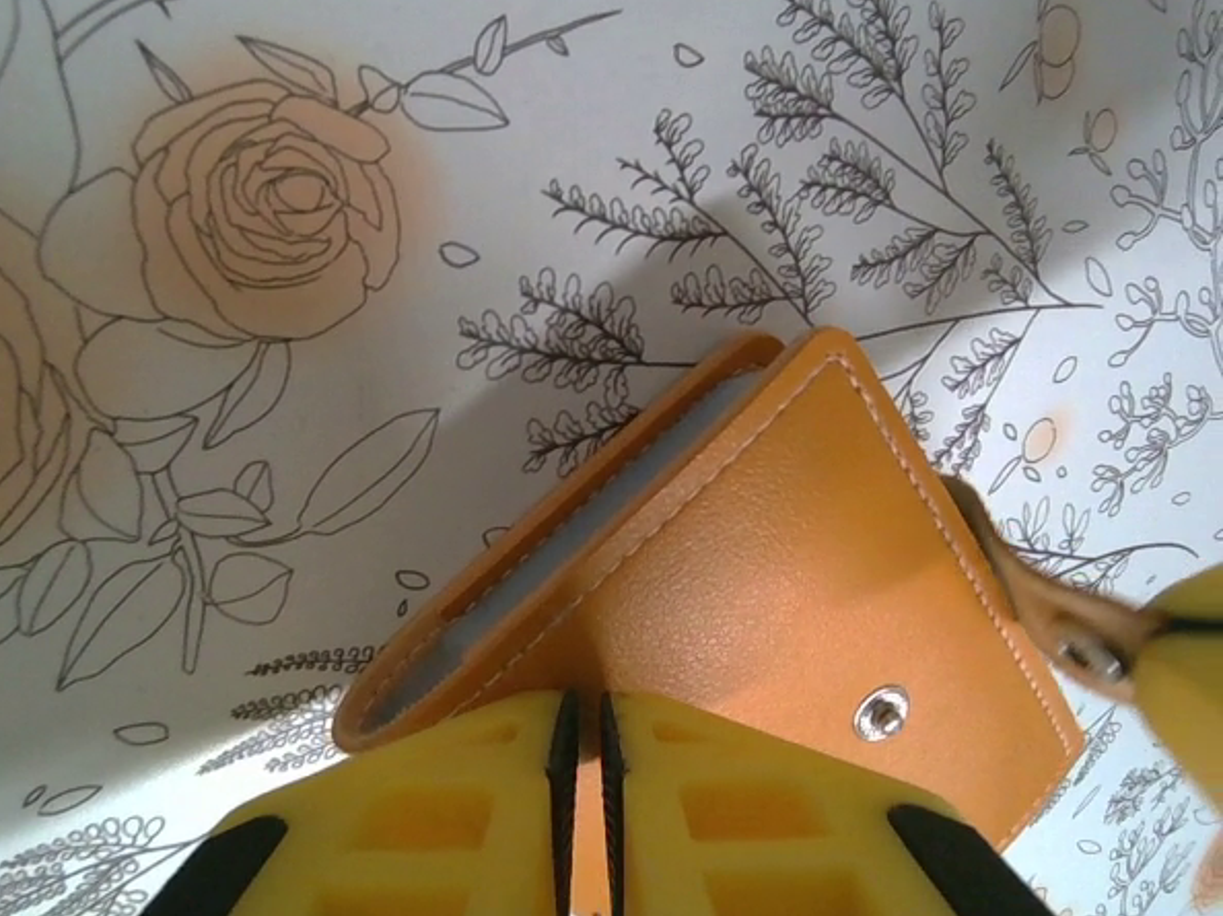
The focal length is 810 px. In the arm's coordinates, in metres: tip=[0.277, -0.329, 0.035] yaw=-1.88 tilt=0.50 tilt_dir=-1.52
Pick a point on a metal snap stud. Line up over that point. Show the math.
Metal snap stud: pixel (880, 715)
Going straight down, the gripper lands at: (519, 645)
Error right in the image ≈ 0.043 m
Error up in the image ≈ -0.010 m
Image right, in the arm's axes = (cos(yaw), sin(yaw)) = (cos(-1.88), sin(-1.88)) = (-0.304, -0.953)
Image up, in the arm's axes = (-sin(yaw), cos(yaw)) = (0.953, -0.304)
Move = error right × image right + error up × image up = 0.043 × (-0.304, -0.953) + (-0.010) × (0.953, -0.304) = (-0.023, -0.038) m
Goal = tip + move = (0.277, -0.329) + (-0.023, -0.038) = (0.254, -0.367) m
Length of the move = √((-0.023)² + (-0.038)²) = 0.044 m
Lined up before moving (within 0.02 m)? 0.044 ≥ 0.02, so no
